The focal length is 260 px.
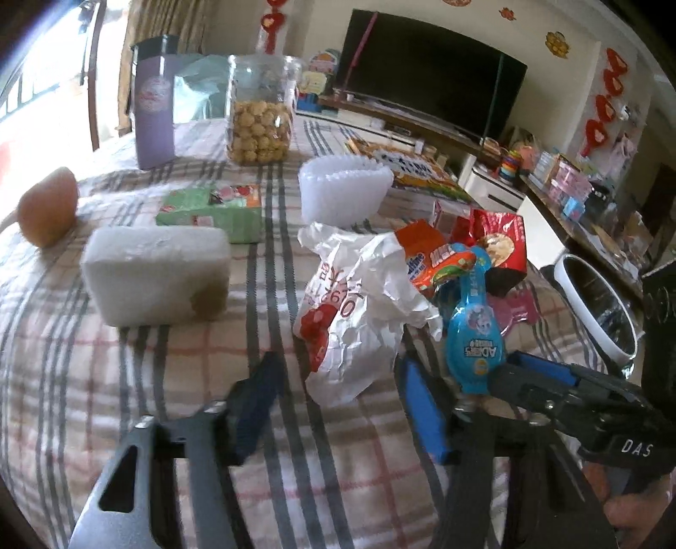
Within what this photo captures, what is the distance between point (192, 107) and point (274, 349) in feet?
6.145

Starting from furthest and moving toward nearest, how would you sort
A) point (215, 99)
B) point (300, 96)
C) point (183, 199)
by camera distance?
point (300, 96) → point (215, 99) → point (183, 199)

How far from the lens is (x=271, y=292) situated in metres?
0.174

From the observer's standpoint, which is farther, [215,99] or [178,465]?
[215,99]

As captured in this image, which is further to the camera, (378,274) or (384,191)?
(384,191)

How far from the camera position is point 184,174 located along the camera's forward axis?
28.0cm

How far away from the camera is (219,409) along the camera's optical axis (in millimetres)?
82

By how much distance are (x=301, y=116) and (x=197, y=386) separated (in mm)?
1954

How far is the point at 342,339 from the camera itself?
113 millimetres

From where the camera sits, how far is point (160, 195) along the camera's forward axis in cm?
23.9

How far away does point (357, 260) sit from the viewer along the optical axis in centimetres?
11.8

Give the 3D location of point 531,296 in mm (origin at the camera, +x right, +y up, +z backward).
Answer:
(198, -6, -218)

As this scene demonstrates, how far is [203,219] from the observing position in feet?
0.598

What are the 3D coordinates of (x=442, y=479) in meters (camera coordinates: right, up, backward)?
(0.057, -0.107, -0.111)

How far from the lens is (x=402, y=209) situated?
0.282 metres

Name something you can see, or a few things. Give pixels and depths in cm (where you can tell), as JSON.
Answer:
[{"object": "purple tumbler", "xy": [154, 97]}, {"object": "orange snack wrapper", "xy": [435, 262], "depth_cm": 17.8}, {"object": "brown fruit", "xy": [46, 210]}, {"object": "white foam block", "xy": [156, 275], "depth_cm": 11.0}, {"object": "white-rimmed black bin", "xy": [599, 312]}, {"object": "white ribbed tray", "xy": [342, 190], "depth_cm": 21.0}]

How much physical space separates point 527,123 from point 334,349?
2249 mm

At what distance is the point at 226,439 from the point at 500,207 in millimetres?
1908
